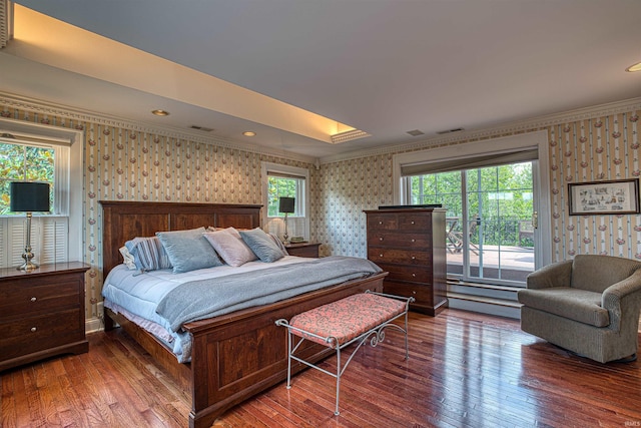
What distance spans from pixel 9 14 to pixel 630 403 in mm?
4516

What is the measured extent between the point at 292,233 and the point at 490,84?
3.61 metres

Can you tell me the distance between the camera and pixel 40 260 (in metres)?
2.89

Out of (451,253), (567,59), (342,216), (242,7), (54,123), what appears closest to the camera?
(242,7)

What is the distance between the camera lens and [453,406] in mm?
1920

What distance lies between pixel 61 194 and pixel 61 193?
0.03ft

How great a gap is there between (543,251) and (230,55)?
12.7ft

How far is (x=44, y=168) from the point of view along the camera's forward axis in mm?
2961

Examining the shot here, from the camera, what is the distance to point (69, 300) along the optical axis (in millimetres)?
2639

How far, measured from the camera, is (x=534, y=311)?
9.43ft

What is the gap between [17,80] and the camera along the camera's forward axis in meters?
2.43

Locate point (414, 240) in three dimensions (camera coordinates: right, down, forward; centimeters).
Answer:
(120, 33, 386)

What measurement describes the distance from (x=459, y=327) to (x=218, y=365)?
103 inches

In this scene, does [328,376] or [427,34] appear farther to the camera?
[328,376]

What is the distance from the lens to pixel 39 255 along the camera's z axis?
2.88 metres

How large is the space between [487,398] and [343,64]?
2.53 m

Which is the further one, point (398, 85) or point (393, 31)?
point (398, 85)

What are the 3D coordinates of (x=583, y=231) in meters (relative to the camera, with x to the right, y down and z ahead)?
(2.89, 0.19, 3.32)

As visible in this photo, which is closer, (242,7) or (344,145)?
(242,7)

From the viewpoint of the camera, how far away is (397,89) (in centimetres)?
270

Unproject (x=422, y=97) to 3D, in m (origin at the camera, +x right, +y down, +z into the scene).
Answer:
(0.97, -1.11, 2.88)

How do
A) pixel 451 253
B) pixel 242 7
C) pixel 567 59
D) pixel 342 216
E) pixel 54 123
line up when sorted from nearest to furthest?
pixel 242 7, pixel 567 59, pixel 54 123, pixel 451 253, pixel 342 216

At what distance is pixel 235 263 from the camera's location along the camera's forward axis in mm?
3105
